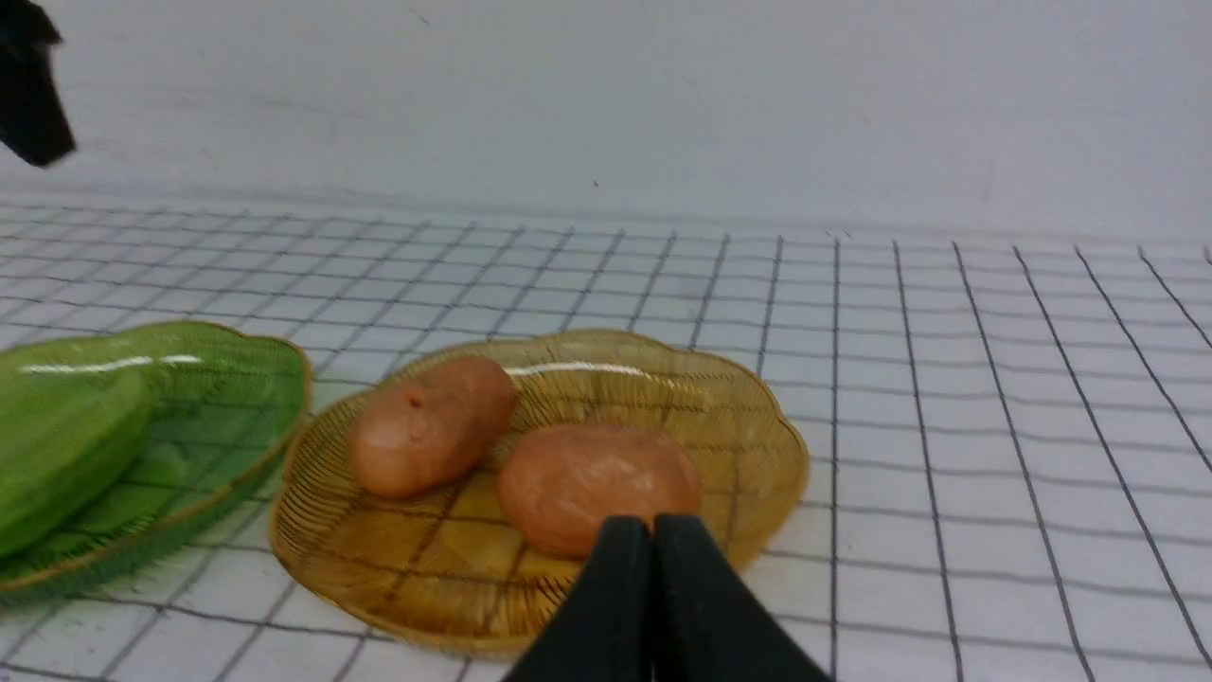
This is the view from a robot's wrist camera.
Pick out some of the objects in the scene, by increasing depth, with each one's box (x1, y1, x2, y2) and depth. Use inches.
brown potato: [497, 424, 701, 559]; 14.6 in
brown oval plate: [270, 330, 810, 656]; 15.8 in
brown potato: [348, 356, 517, 498]; 16.4 in
green vegetable: [0, 369, 156, 558]; 17.1 in
green oval plate: [0, 321, 312, 609]; 20.8 in

